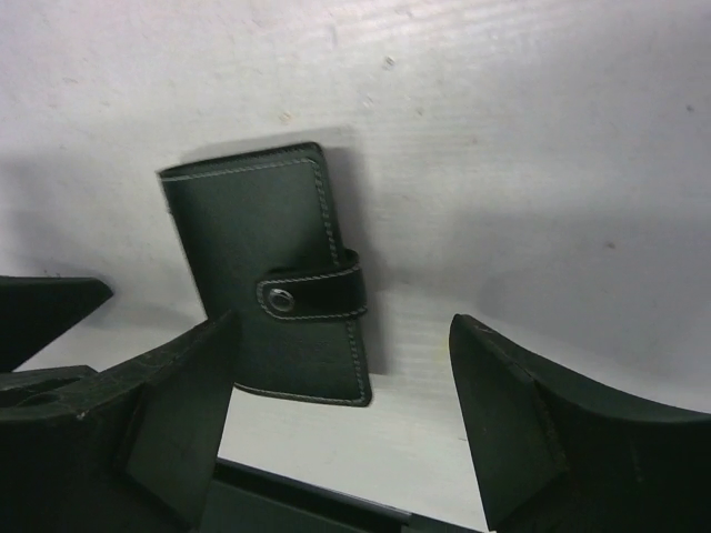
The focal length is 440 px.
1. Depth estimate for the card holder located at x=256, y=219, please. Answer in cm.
16.1 cm
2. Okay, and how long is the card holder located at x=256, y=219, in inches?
4.3 in
